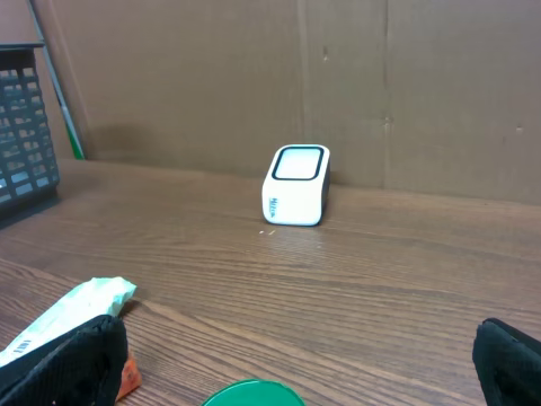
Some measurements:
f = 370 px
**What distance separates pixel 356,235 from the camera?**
Depth: 0.50m.

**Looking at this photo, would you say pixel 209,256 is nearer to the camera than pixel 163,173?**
Yep.

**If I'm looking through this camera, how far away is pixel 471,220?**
0.50m or so.

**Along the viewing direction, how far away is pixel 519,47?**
Around 0.45m.

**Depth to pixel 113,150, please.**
About 0.97m.

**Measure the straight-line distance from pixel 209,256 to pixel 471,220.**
It comes to 0.37m.

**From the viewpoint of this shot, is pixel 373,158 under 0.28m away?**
Nope.

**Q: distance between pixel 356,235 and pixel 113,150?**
About 0.73m apart.

